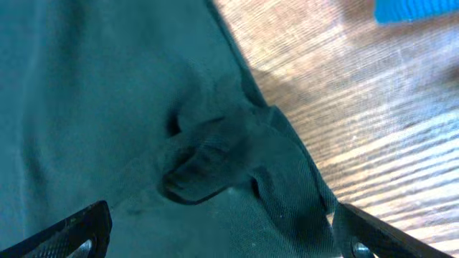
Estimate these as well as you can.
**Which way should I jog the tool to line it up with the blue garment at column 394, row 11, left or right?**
The answer is right.

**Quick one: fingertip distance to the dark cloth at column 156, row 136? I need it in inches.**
I estimate 2.6 in.

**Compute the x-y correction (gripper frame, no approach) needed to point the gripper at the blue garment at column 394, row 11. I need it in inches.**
You'd move 2.2 in right and 2.9 in up.

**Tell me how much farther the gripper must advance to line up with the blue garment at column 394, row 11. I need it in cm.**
Roughly 1.5 cm.

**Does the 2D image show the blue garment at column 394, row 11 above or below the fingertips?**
The blue garment at column 394, row 11 appears above the fingertips in the 2D image.

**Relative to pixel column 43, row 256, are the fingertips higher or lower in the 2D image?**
The fingertips are higher in the 2D image.

